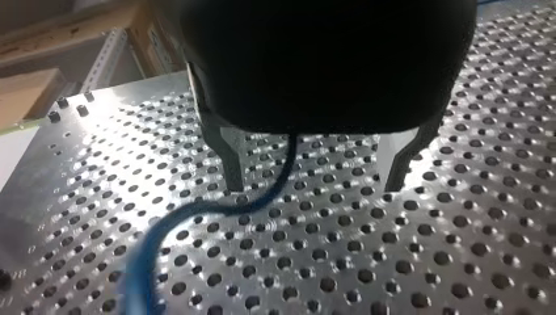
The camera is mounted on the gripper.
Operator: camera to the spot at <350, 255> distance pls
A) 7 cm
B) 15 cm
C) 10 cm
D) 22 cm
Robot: D
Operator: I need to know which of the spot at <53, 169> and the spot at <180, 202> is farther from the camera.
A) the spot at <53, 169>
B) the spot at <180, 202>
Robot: A
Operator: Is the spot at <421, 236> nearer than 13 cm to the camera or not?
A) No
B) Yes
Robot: A
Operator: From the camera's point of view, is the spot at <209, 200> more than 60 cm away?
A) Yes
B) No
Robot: B
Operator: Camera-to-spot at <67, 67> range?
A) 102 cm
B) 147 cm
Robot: B
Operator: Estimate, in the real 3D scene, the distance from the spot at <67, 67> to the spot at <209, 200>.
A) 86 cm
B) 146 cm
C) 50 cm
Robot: B
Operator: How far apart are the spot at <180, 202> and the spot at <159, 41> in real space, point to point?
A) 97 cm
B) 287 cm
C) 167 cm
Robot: C
